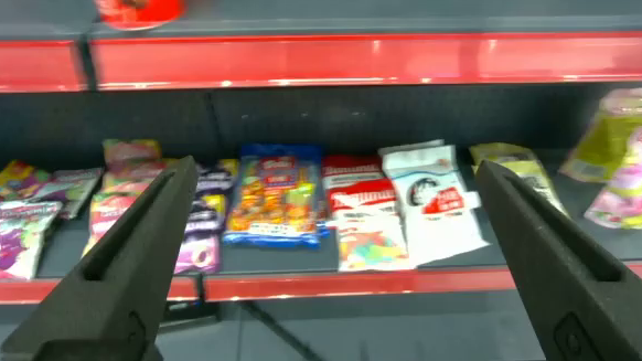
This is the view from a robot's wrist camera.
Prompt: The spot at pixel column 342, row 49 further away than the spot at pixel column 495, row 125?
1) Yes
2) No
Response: 2

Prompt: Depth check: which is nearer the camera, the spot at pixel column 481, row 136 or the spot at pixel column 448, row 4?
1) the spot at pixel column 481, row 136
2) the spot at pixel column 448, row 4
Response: 2

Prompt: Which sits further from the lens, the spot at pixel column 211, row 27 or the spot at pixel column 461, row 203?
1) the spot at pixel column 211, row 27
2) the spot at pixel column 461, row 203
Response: 2

